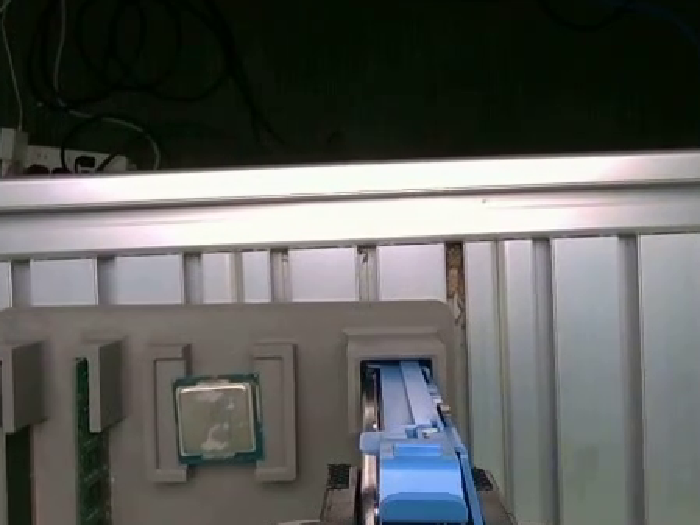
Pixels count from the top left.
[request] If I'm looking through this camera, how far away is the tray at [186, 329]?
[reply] I'd say 27.7 cm.
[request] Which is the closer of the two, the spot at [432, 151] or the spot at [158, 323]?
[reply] It looks like the spot at [158, 323] is nearer.
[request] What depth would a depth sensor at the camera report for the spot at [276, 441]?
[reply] Estimated at 26.8 cm.
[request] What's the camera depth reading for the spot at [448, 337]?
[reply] I'd estimate 27.6 cm.
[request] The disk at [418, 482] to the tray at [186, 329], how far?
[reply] Straight line: 17.7 cm.
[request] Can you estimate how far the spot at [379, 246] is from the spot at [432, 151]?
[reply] roughly 84.6 cm
